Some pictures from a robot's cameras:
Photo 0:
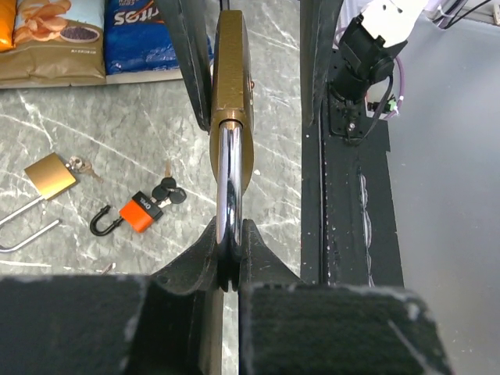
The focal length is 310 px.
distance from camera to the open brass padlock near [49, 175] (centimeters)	41.5
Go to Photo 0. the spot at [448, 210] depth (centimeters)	51.1
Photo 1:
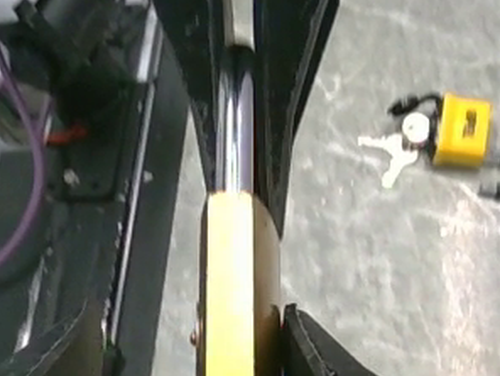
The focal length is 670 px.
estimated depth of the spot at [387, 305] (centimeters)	46.6
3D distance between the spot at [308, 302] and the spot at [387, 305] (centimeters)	5.5
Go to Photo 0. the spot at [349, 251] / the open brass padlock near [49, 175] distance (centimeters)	44.0
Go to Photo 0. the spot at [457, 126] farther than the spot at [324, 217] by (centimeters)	11.1
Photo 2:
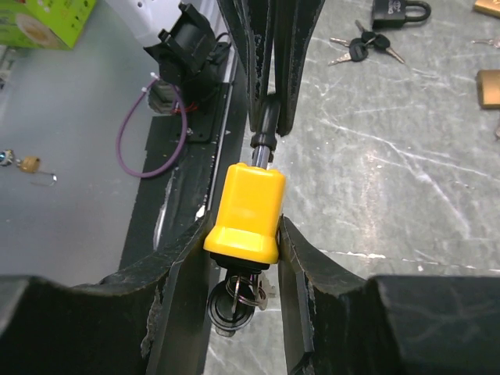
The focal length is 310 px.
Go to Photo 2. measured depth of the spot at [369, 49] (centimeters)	49.6
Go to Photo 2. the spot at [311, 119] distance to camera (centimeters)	47.5
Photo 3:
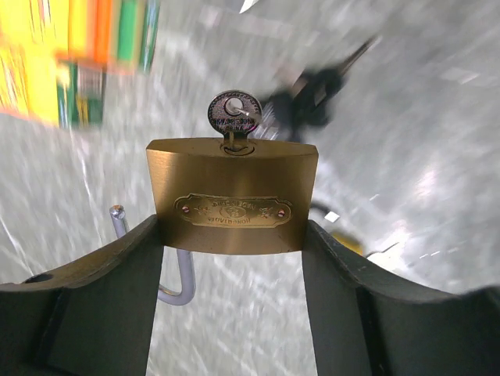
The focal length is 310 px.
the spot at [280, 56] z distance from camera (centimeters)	29.7
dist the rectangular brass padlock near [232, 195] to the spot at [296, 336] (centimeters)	30.4
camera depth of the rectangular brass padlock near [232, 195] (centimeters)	12.2
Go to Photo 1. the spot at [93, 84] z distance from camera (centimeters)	54.4
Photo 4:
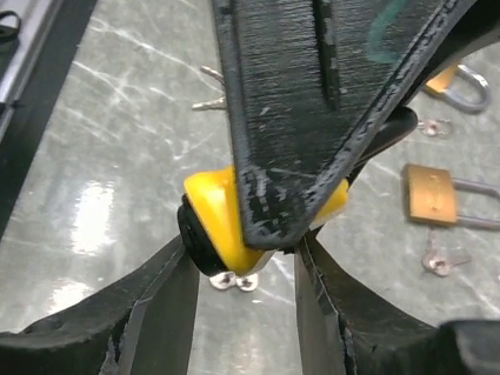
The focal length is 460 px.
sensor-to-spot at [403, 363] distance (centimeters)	4.2
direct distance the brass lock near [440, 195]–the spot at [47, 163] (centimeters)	35.5
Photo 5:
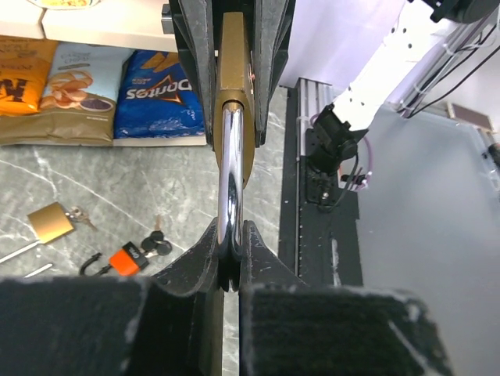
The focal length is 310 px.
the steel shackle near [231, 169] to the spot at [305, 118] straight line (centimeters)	66.2
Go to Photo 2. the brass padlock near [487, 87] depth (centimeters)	41.9
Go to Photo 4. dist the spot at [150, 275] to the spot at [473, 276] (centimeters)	38.7
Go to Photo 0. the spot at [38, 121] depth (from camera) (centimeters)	45.8
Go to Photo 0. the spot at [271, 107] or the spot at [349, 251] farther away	spot at [271, 107]
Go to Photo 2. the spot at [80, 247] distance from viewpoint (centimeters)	48.1
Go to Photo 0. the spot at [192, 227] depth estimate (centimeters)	43.5
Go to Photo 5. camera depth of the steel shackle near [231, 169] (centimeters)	10.4
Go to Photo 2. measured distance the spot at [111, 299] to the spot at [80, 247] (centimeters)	51.0
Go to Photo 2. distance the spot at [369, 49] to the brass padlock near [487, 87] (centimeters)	17.8
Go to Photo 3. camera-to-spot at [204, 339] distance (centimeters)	40.4
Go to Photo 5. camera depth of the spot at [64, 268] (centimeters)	44.2
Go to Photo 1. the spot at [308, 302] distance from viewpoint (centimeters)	47.6
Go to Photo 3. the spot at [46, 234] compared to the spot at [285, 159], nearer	spot at [285, 159]
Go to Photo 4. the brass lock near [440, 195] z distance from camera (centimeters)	42.9
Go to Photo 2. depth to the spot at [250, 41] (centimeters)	12.1
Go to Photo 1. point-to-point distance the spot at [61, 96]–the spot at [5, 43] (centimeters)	7.7
